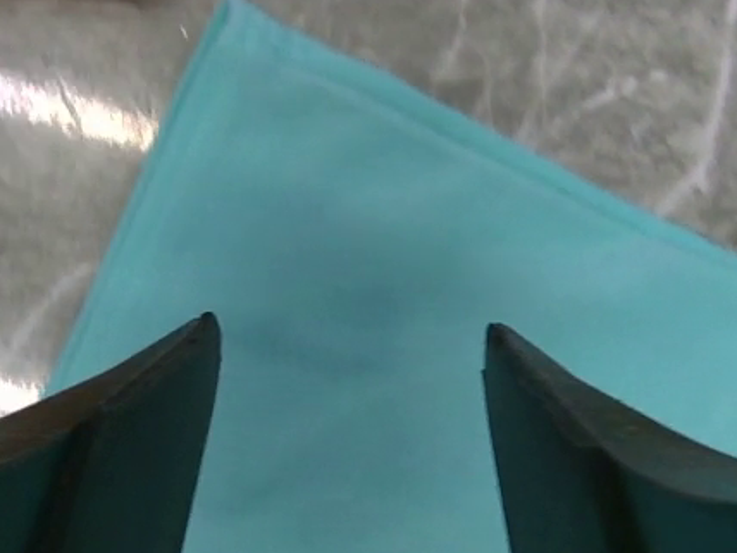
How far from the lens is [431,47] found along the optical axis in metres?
0.241

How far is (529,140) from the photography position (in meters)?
0.257

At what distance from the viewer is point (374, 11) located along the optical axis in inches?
9.21

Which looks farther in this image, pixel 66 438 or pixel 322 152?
pixel 322 152

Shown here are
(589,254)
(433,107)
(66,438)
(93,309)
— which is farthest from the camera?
(589,254)

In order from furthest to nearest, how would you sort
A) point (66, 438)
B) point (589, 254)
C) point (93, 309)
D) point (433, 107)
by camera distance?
1. point (589, 254)
2. point (433, 107)
3. point (93, 309)
4. point (66, 438)

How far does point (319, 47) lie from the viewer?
230 millimetres

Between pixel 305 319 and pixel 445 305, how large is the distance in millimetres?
54

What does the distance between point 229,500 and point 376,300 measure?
8.8cm

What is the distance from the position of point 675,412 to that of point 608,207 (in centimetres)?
9.8

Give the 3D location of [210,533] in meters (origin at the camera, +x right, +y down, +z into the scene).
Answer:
(-0.056, 0.091, 0.242)

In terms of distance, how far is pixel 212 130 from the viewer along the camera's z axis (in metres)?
0.224

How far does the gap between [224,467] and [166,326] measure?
0.055 meters

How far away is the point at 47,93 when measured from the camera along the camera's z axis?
0.208m

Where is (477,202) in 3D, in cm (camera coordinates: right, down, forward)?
(4.1, -2.8, 25.4)

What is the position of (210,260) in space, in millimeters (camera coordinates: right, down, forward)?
(-53, -5, 229)

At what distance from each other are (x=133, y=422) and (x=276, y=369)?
141mm

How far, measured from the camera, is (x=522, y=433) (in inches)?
4.44

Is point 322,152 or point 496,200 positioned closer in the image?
point 322,152

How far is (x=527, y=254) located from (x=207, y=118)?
13.0cm

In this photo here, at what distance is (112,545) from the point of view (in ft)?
0.311

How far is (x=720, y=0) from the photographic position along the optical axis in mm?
274

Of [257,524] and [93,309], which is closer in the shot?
[93,309]
